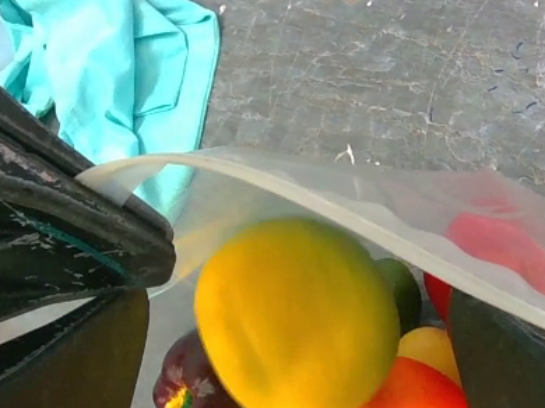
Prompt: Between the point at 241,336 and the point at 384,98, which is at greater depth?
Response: The point at 384,98.

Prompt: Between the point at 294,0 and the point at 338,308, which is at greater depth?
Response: The point at 294,0.

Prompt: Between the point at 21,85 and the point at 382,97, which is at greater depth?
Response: The point at 21,85.

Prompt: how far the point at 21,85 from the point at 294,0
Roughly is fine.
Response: About 31 centimetres.

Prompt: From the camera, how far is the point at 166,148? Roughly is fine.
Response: About 47 centimetres.

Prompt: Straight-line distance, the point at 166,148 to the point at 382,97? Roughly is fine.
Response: About 19 centimetres.

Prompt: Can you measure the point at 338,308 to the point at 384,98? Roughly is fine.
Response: About 25 centimetres.

